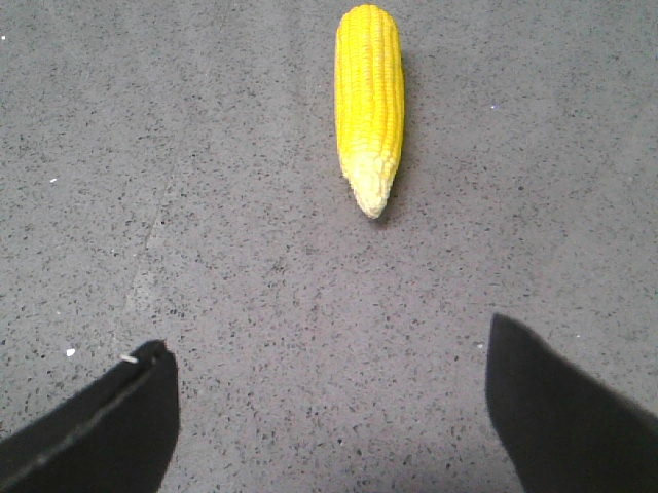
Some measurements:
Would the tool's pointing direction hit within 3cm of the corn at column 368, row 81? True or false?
false

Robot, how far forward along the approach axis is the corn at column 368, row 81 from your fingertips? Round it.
Looks like 25cm.

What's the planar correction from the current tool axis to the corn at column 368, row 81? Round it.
Move 2cm right and 5cm up.

